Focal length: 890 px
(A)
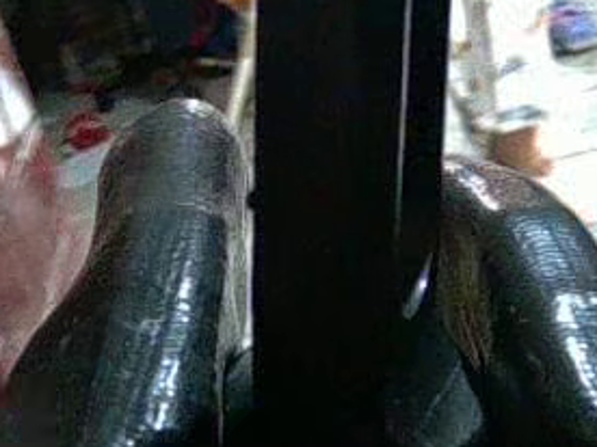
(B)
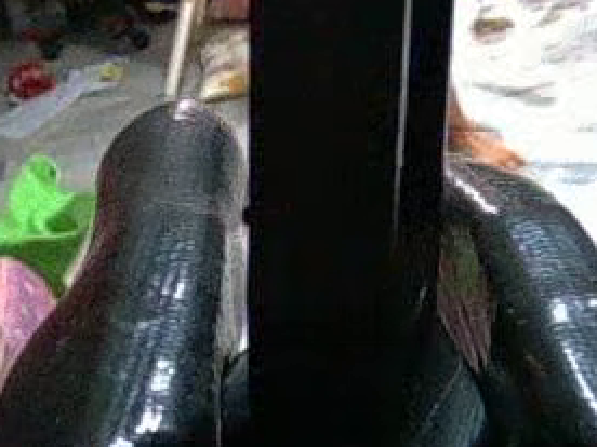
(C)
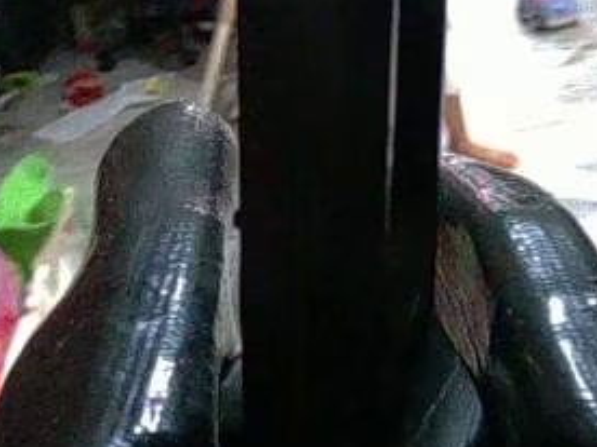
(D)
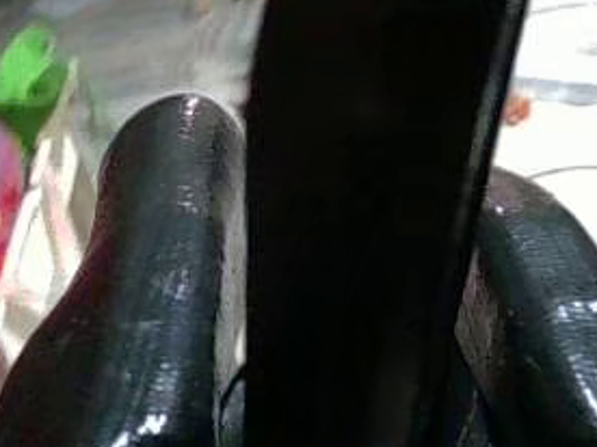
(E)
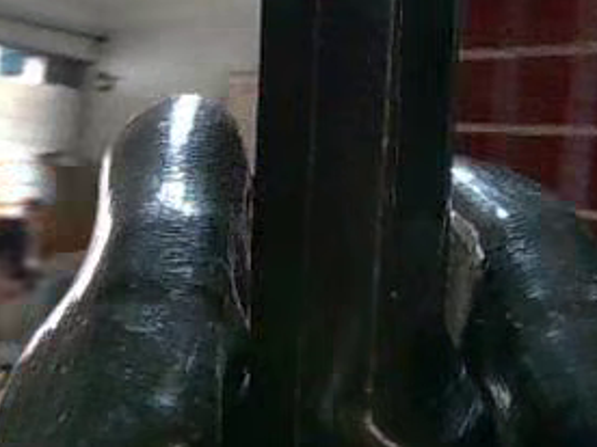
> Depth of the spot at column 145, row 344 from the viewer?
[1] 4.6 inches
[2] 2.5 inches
2
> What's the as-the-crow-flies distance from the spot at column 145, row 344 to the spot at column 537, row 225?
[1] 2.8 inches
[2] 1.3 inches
2
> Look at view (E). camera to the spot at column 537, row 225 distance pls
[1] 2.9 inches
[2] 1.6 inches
1
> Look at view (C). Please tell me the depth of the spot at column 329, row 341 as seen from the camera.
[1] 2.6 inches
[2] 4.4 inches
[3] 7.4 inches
1
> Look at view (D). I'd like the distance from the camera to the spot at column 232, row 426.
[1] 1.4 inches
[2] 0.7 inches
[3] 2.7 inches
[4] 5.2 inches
3
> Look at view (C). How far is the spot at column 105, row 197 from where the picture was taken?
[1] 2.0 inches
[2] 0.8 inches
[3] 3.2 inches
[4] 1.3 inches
3
